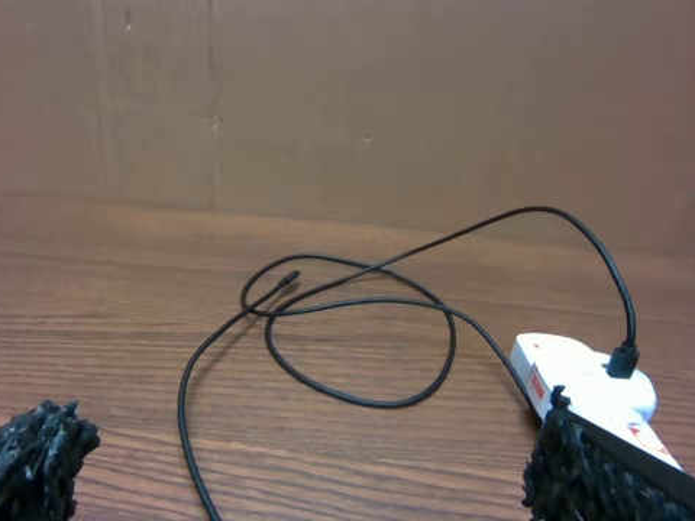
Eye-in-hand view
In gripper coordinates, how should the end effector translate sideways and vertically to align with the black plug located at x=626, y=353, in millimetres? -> Right by 195 millimetres and down by 104 millimetres
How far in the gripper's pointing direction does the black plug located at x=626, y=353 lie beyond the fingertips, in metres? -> Approx. 0.169 metres
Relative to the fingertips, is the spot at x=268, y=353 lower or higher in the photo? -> Higher
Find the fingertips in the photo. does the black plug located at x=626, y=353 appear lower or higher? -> Higher
